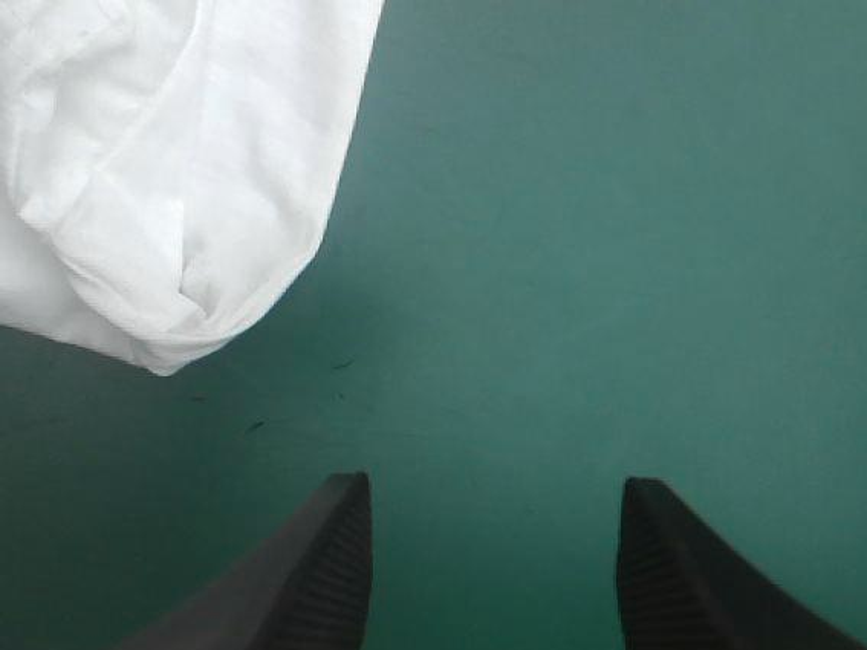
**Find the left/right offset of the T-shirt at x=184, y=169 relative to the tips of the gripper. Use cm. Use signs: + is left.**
+9.1

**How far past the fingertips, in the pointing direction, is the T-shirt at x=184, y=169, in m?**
0.123

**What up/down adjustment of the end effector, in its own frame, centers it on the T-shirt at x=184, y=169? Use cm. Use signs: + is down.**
-3.9

